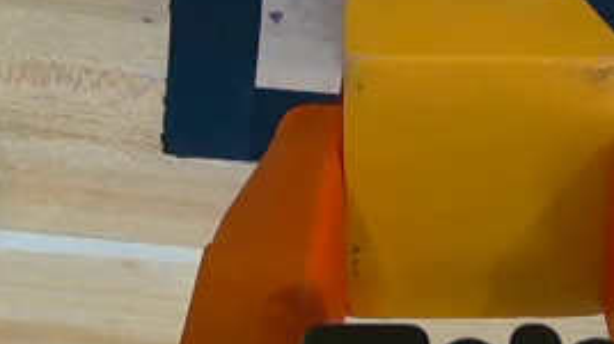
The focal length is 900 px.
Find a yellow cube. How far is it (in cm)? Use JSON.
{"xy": [486, 95], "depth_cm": 12.2}
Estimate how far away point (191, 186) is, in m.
0.22
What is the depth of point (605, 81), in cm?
12.2
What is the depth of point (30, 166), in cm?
21.4
